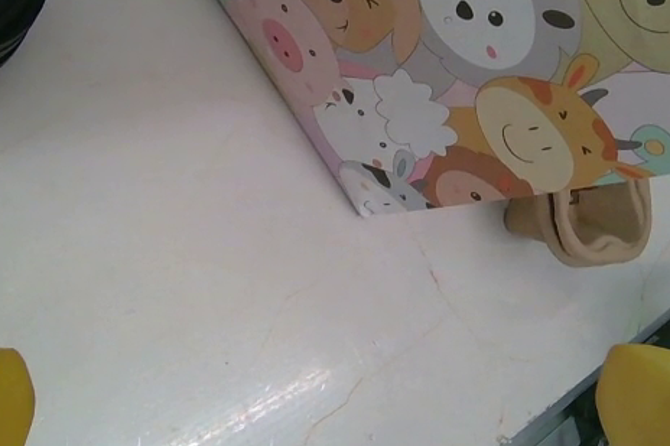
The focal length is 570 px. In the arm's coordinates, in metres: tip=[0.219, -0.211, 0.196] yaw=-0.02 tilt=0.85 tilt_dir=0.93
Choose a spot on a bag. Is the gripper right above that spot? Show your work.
Bag: at (491, 7)
Going straight down, the gripper lands at: (83, 322)
Gap right in the image ≈ 0.095 m
Gap up in the image ≈ 0.105 m
Image right, in the arm's axes = (cos(yaw), sin(yaw)) = (cos(-0.02), sin(-0.02)) = (1.000, -0.020)
Image up, in the arm's axes = (-sin(yaw), cos(yaw)) = (0.020, 1.000)
Move = gap right · image right + gap up · image up = 0.095 · (1.000, -0.020) + 0.105 · (0.020, 1.000) = (0.097, 0.103) m
New position = tip + move = (0.219, -0.211) + (0.097, 0.103) = (0.316, -0.108) m
Distance to move = √(0.097² + 0.103²) = 0.141 m
Lined up (within 0.02 m)? 0.141 ≥ 0.02, so no
